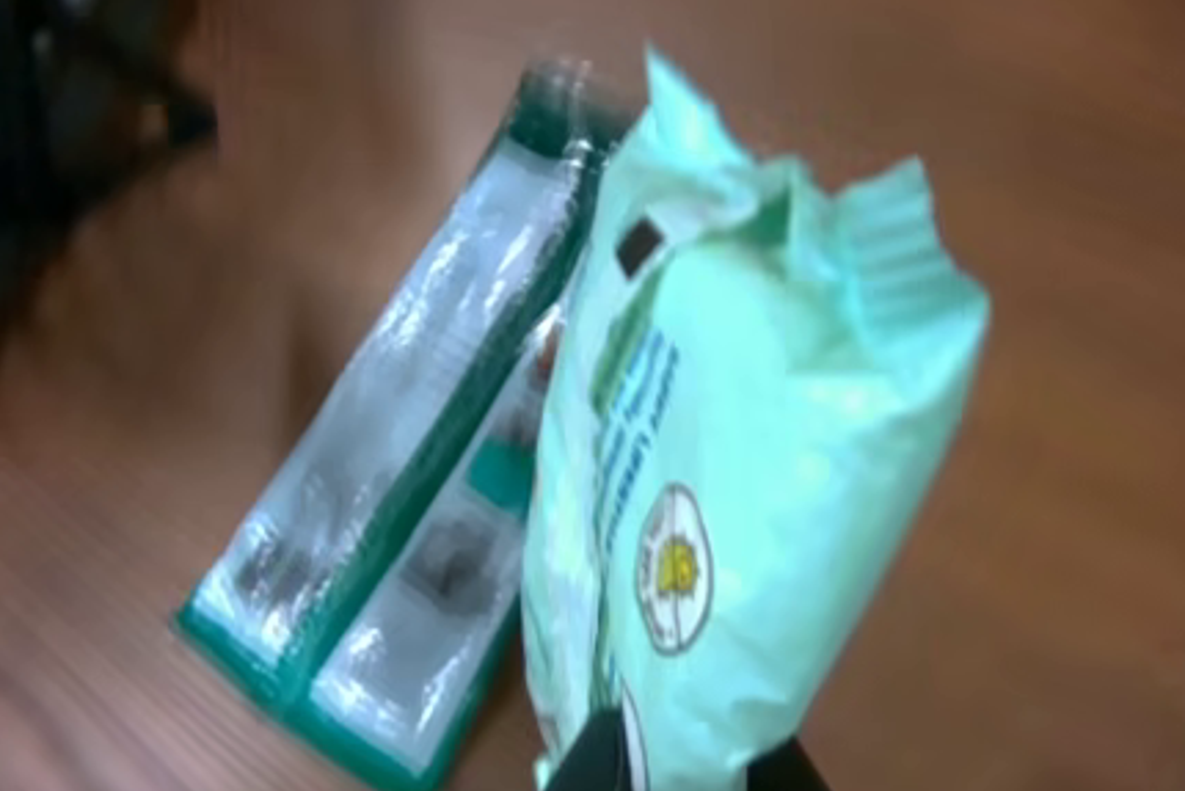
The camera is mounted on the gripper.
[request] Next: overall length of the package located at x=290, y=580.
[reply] approx. 296 mm
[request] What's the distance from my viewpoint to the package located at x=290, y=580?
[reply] approx. 378 mm
